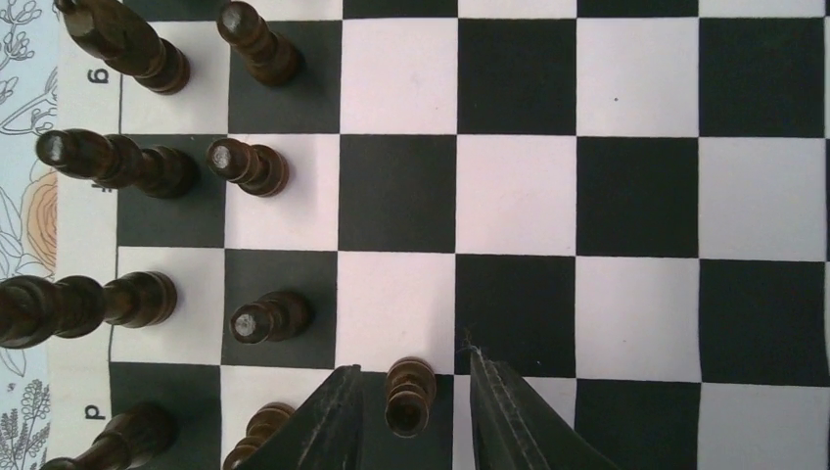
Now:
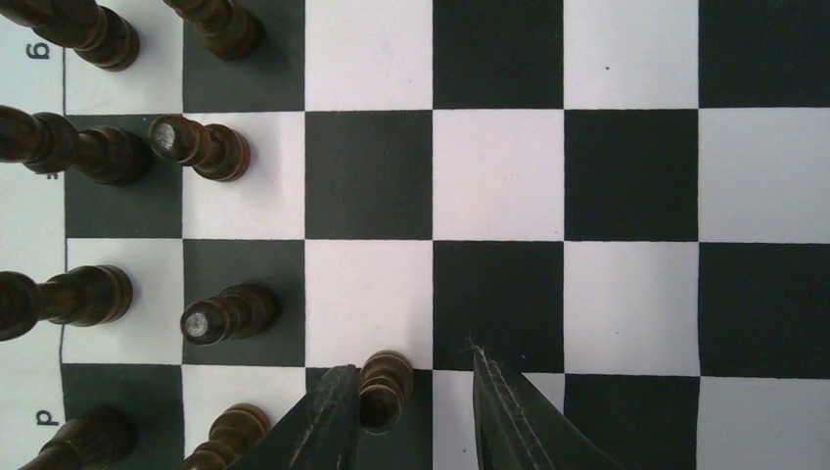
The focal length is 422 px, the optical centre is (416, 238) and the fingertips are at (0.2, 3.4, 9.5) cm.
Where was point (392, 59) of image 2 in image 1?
[421, 88]
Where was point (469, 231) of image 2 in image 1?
[489, 246]
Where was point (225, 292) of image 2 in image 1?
[265, 297]
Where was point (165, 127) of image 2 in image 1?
[222, 149]
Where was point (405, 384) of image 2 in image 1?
[429, 389]
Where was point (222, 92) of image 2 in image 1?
[264, 115]
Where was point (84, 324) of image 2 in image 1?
[135, 325]
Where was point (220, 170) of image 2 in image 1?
[263, 187]
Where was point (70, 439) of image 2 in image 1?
[121, 431]
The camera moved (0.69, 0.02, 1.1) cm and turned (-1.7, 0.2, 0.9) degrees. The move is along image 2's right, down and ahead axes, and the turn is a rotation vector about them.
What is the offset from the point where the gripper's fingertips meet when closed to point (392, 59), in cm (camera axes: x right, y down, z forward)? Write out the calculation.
Match in image 1: (421, 88)
Lens distortion: small
With the camera's turn undone = (421, 88) rotated by (1.7, -0.2, -0.9) degrees = (417, 74)
Shift in x = 417 − 392 = 25 px
Pixels from centre = 417 − 416 = 1 px
Depth = (focal length × move right − pixels from centre × move ahead) ÷ shift = (422 × 0.69 − 1 × 1.1) ÷ 25 = (291.18 − 1.1) ÷ 25 = 290.08 ÷ 25 = 11.6 cm
Right of the camera = (x − centre x) × depth ÷ focal length = (392 − 416) × 11.6 ÷ 422 = -0.7 cm
Down from the camera = (y − centre y) × depth ÷ focal length = (59 − 238) × 11.6 ÷ 422 = -4.9 cm
From the fingertips = (right, down, depth) − fingertips = (-0.7, -4.9, 11.6) − (0.2, 3.4, 9.5) = (-0.9, -8.3, 2.1) cm
Between the fingers? no
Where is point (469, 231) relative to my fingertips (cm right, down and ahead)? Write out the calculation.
Match in image 1: (489, 246)
Lens distortion: small
With the camera's turn undone = (489, 246) rotated by (1.7, -0.2, -0.9) degrees = (487, 232)
Shift in x = 487 − 469 = 18 px
Pixels from centre = 487 − 416 = 71 px
Depth = (focal length × move right − pixels from centre × move ahead) ÷ shift = (422 × 0.69 − 71 × 1.1) ÷ 18 = (291.18 − 78.1) ÷ 18 = 213.08 ÷ 18 = 11.8 cm
Right of the camera = (x − centre x) × depth ÷ focal length = (469 − 416) × 11.8 ÷ 422 = 1.5 cm
Down from the camera = (y − centre y) × depth ÷ focal length = (231 − 238) × 11.8 ÷ 422 = -0.2 cm
From the fingertips = (right, down, depth) − fingertips = (1.5, -0.2, 11.8) − (0.2, 3.4, 9.5) = (1.3, -3.6, 2.3) cm
Between the fingers? no
